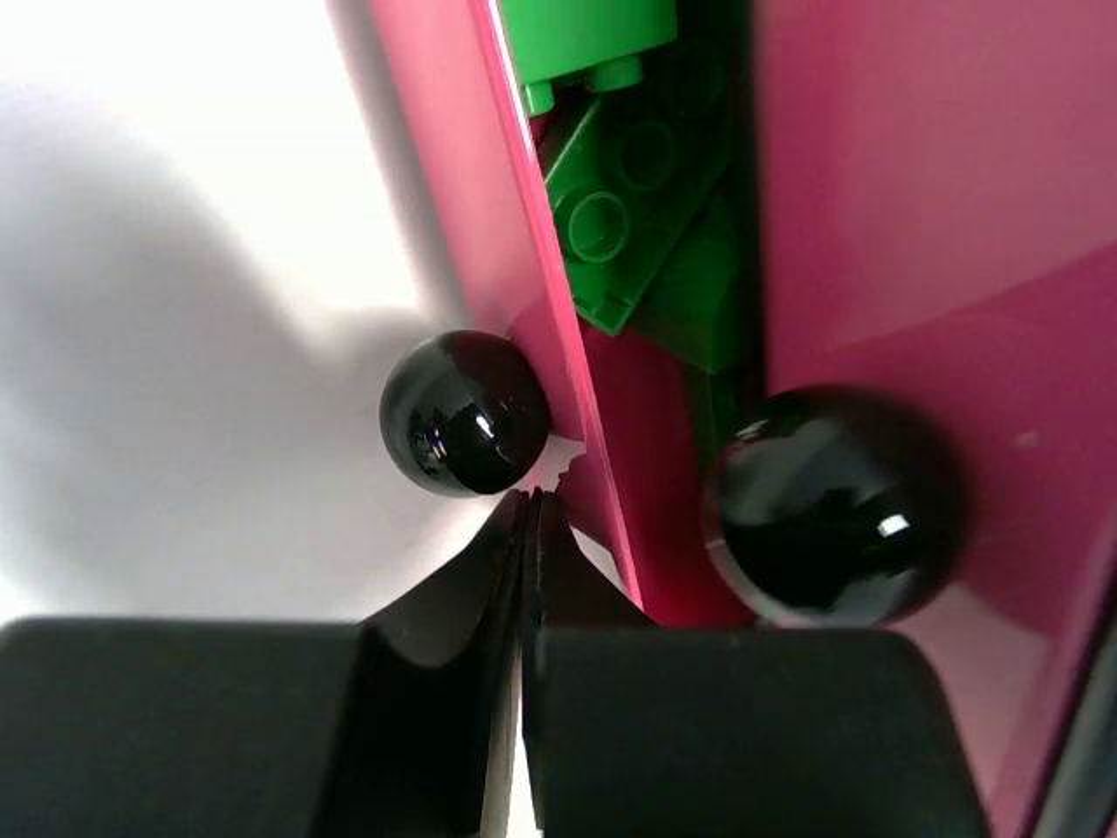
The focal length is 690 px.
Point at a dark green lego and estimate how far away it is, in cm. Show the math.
Location: (637, 156)
Edges: (558, 124), (695, 213)
Size in the image = √((695 − 558)² + (213 − 124)²) = 163 px
Real size ≈ 2.6 cm
Depth = focal length × real size / size in the image = 690 × 2.6 / 163 = 11.0 cm
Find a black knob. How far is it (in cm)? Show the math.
Location: (463, 402)
Edges: (426, 341), (500, 490)
Size in the image = √((500 − 426)² + (490 − 341)²) = 166 px
Real size ≈ 2.9 cm
Depth = focal length × real size / size in the image = 690 × 2.9 / 166 = 12.1 cm
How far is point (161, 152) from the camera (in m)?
0.114
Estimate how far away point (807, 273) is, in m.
0.091
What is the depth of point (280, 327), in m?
0.134
